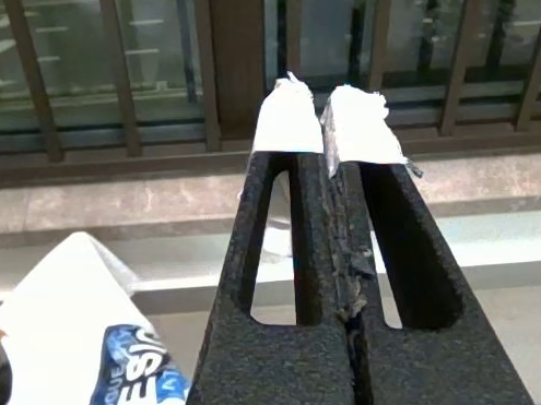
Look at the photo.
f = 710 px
> What is the depth value of the surface at x=504, y=180?
A) 432.8 cm
B) 113.6 cm
C) 221.8 cm
D) 58.2 cm
B
> What is the depth value of the surface at x=98, y=96?
A) 188.1 cm
B) 109.3 cm
B
> What is the depth value of the surface at x=183, y=350?
A) 126.3 cm
B) 85.5 cm
A
> What is the depth value of the surface at x=188, y=130?
A) 114.8 cm
B) 259.5 cm
C) 172.6 cm
D) 76.4 cm
A
> What is the depth value of the surface at x=213, y=214?
A) 11.3 cm
B) 52.1 cm
C) 111.7 cm
D) 24.3 cm
C
> What is the depth value of the surface at x=199, y=85?
A) 109.4 cm
B) 203.7 cm
A
> Range to the surface at x=6, y=116?
A) 233.5 cm
B) 51.5 cm
C) 109.6 cm
C
